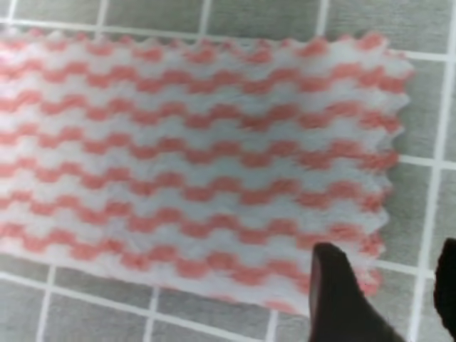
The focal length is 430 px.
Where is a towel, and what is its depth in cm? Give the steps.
Pixel: (192, 167)
Edges: (203, 295), (206, 42)
Size in the image = √((206 − 203)² + (295 − 42)²) = 253 px
Real size ≈ 10.3 cm
Distance = focal length × real size ÷ size in the image = 430 × 10.3 ÷ 253 = 17.5 cm
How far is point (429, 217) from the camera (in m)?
0.154
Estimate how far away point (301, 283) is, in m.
0.161
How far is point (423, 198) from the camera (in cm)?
15.5
